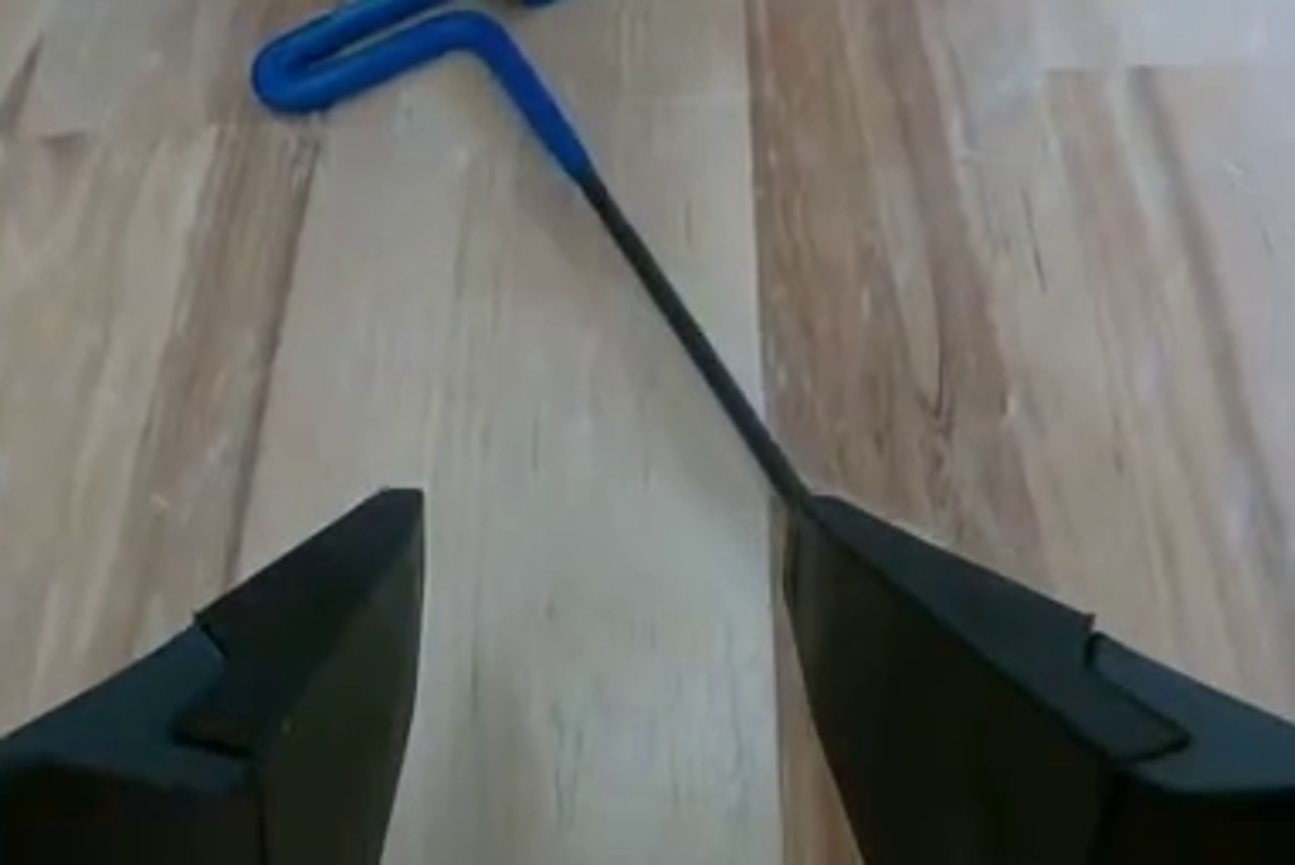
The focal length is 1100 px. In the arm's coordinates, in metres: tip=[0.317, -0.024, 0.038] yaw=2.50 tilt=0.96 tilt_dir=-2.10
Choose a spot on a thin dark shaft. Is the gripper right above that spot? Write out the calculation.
Thin dark shaft: at (764, 449)
Where the gripper would land: (632, 647)
Error right in the picture ≈ 0.019 m
Error up in the picture ≈ 0.024 m
Picture right, in the arm's axes = (cos(yaw), sin(yaw)) = (cos(2.50), sin(2.50)) = (-0.801, 0.598)
Picture up, in the arm's axes = (-sin(yaw), cos(yaw)) = (-0.598, -0.801)
Move = error right · picture right + error up · picture up = 0.019 · (-0.801, 0.598) + 0.024 · (-0.598, -0.801) = (-0.030, -0.008) m
Target = tip + move = (0.317, -0.024) + (-0.030, -0.008) = (0.287, -0.032) m
Length of the move = √((-0.030)² + (-0.008)²) = 0.031 m
Lined up (within 0.02 m)? 0.031 ≥ 0.02, so no
